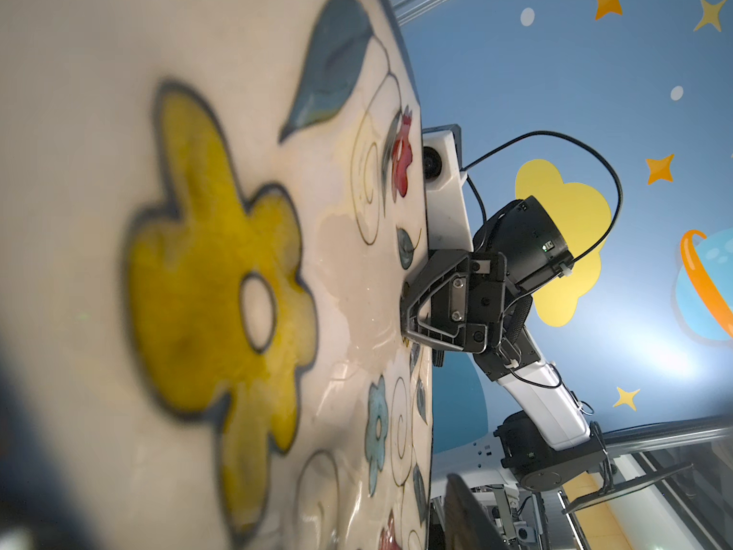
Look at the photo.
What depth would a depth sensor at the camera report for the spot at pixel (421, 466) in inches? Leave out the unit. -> 7.3
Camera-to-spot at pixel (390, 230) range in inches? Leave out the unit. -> 5.1
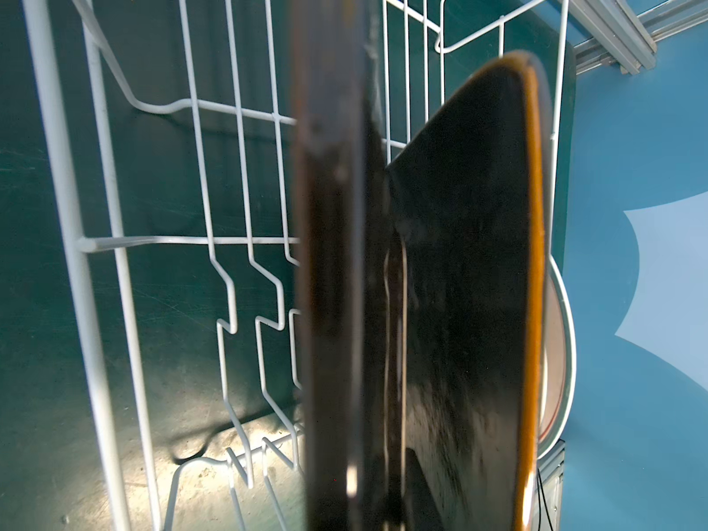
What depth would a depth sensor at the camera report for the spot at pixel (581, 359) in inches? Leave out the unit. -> 22.3
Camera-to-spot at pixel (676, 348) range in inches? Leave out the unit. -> 18.0
